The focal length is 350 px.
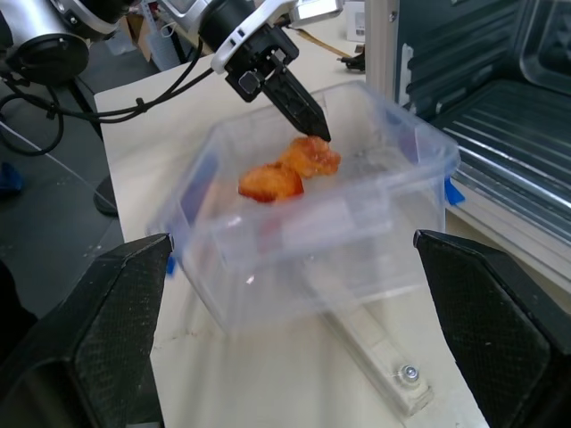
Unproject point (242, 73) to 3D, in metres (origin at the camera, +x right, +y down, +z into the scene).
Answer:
(-0.031, -0.113, 0.286)

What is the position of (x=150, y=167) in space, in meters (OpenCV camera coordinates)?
(-0.165, -0.058, 0.446)

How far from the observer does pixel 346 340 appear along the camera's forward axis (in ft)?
0.790

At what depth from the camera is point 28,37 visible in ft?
0.959

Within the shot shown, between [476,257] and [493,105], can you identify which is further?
[493,105]

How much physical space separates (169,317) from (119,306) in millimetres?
228

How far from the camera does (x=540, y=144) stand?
29.5 cm

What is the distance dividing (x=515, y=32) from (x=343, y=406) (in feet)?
1.229

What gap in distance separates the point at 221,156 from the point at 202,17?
11.4 cm

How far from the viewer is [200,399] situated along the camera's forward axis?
0.762 feet

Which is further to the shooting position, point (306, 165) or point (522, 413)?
point (306, 165)

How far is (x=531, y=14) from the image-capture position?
0.331 meters

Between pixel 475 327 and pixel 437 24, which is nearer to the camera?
pixel 475 327

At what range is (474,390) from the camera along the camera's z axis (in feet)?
0.245

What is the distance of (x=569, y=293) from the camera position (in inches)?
8.72

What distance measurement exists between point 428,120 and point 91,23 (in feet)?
1.059

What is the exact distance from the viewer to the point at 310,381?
0.227 m

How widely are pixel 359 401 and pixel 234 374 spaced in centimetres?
8.4

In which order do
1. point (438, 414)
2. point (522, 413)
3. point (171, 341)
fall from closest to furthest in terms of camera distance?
point (522, 413)
point (438, 414)
point (171, 341)

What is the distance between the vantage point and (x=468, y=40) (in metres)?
0.314

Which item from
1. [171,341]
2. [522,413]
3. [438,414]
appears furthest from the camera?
[171,341]

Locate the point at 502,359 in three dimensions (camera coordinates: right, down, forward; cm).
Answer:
(4.2, 2.8, 6.6)
